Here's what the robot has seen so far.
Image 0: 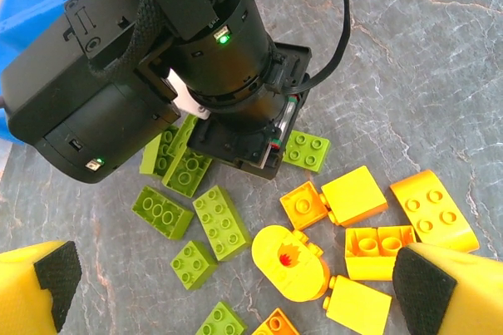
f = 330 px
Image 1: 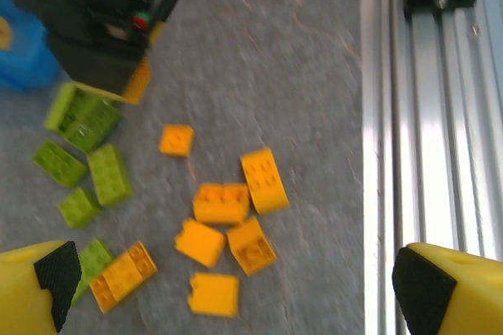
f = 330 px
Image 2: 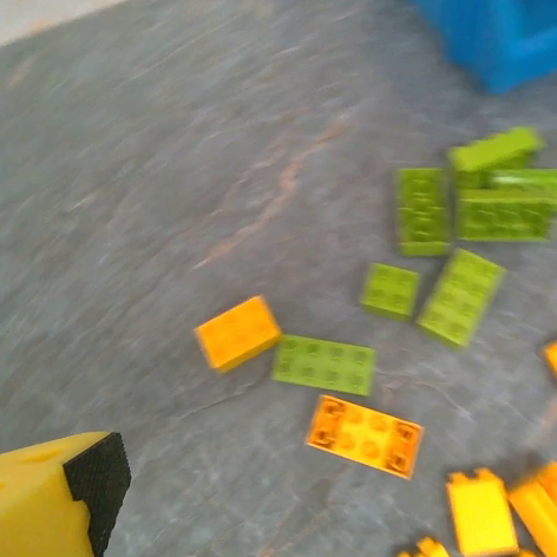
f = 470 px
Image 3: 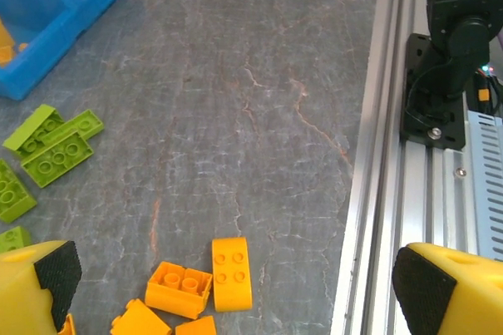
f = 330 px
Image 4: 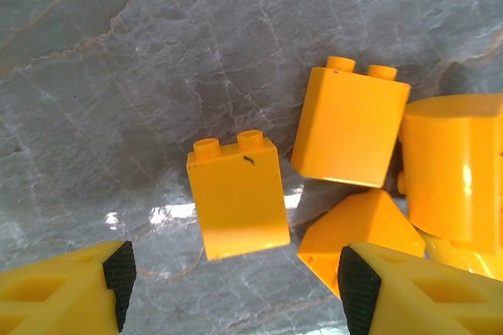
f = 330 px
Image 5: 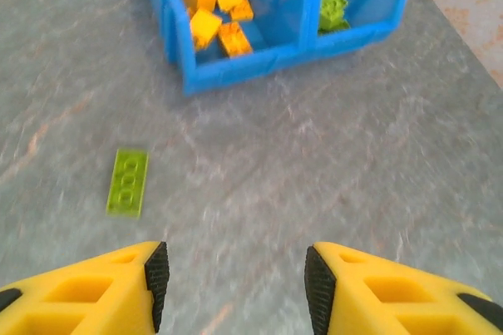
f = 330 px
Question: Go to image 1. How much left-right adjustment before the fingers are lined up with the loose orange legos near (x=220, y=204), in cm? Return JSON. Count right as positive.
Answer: {"right_cm": -1.5}

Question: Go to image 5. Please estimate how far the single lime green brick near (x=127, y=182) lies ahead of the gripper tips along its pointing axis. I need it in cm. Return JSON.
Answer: {"result_cm": 20.3}

